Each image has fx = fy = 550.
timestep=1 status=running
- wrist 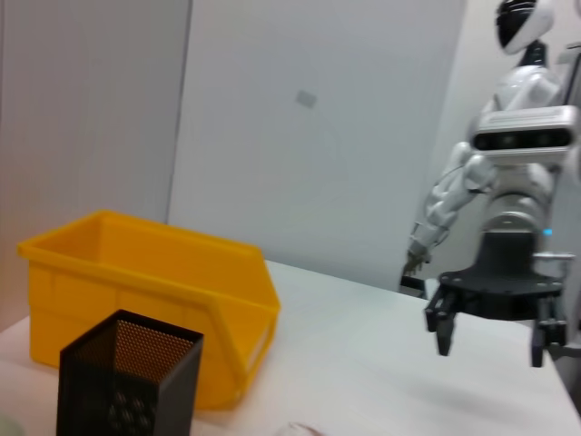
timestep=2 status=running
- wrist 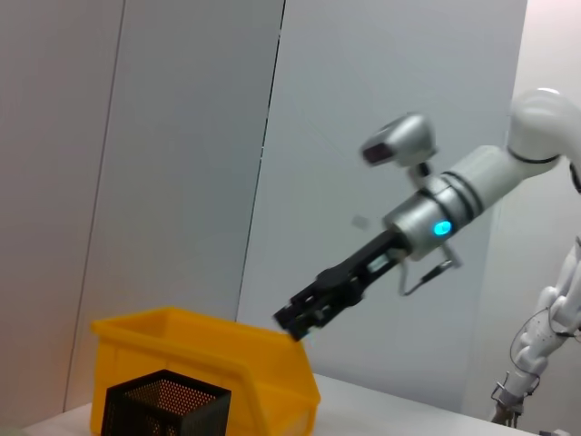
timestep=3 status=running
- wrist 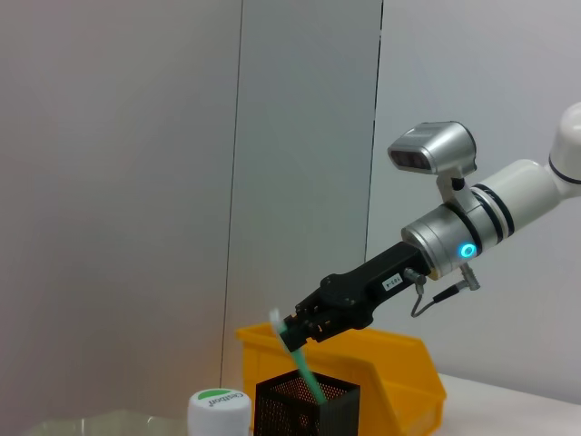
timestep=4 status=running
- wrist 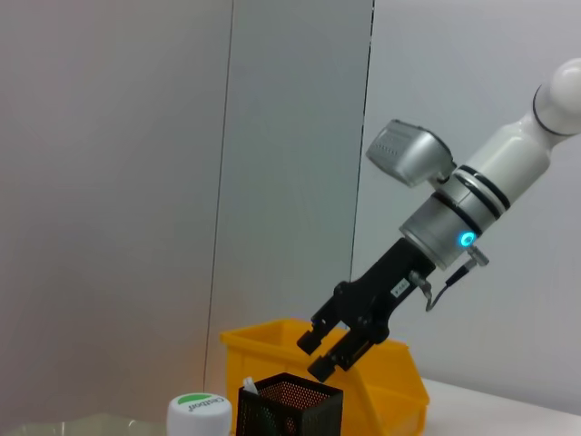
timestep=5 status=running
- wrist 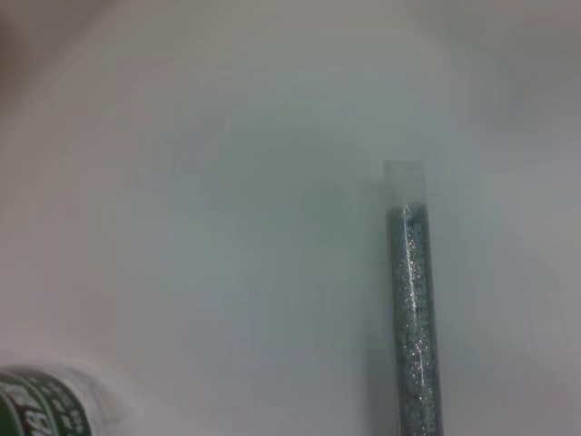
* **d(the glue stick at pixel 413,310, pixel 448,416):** 3.9 centimeters.
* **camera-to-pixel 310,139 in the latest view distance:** 22.8 centimeters.
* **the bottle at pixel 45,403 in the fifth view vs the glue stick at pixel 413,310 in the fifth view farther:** The glue stick.
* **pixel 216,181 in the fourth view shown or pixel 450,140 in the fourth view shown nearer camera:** Pixel 216,181 in the fourth view shown.
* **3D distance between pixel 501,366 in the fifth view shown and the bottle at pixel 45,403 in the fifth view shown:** 15.6 centimeters.
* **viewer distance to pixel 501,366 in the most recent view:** 20.2 centimeters.
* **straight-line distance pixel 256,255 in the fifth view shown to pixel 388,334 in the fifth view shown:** 5.9 centimeters.
